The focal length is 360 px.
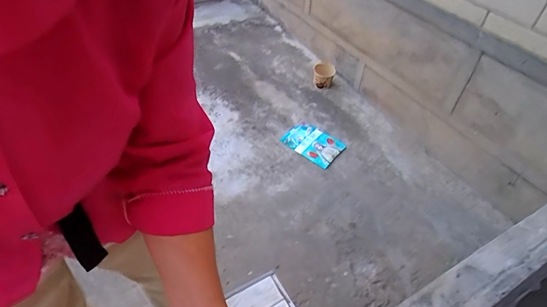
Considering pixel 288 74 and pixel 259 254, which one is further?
pixel 288 74

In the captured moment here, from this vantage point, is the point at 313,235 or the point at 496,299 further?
the point at 313,235

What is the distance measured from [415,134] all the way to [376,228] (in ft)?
1.60

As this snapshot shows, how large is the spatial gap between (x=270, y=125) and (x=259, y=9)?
3.571 feet

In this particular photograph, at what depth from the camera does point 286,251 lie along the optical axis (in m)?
1.29

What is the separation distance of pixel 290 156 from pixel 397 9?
76.7cm

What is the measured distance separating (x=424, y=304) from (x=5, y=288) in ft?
1.88

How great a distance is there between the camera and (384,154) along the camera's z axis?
1.57m

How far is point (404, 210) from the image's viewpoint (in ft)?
4.68

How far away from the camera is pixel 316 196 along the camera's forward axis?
1393 mm

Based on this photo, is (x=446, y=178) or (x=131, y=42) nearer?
(x=131, y=42)

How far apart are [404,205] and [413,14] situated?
30.42 inches

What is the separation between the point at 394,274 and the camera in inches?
48.59

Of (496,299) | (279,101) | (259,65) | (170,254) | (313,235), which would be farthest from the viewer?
(259,65)

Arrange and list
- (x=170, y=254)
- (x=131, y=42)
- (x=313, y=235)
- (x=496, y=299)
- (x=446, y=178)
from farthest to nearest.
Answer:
1. (x=446, y=178)
2. (x=313, y=235)
3. (x=496, y=299)
4. (x=170, y=254)
5. (x=131, y=42)

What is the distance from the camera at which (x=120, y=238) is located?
1.717ft

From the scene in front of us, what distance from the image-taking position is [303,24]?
2.01 meters

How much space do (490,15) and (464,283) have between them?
942 millimetres

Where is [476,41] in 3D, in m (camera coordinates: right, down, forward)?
(0.679, -0.377, 1.203)

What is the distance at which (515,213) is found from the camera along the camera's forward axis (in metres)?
1.23

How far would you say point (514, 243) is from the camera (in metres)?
0.64

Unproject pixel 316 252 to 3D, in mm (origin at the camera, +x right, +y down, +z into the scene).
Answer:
(152, 349, 1259)

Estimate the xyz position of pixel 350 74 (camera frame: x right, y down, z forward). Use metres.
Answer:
(0.396, -0.405, 1.843)
